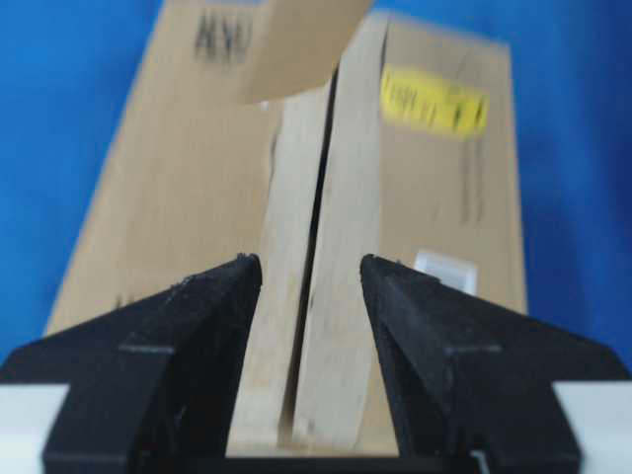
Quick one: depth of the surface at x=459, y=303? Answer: 0.105 metres.
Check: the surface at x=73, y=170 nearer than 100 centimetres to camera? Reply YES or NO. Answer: YES.
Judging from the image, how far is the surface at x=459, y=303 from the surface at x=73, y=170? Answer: 0.384 metres.
